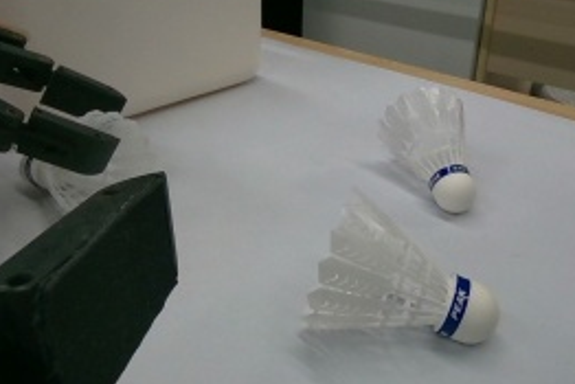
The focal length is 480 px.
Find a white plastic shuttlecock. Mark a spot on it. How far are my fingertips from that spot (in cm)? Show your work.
Where the fingertips would meet: at (390, 187), depth ~ 11.2 cm
White plastic shuttlecock: at (422, 121), depth ~ 30.6 cm
Ahead = object depth - fingertip depth = 30.6 - 11.2 = 19.4 cm
Right of the fingertips ~ 3.6 cm
Down from the fingertips ~ -3.1 cm
Total distance = sqrt(ahead**2 + right**2 + down**2) = sqrt(19.4**2 + 3.6**2 + (-3.1)**2) = 20.0 cm
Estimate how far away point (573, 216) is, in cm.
29.1
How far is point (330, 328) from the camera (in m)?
0.200
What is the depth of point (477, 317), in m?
0.192
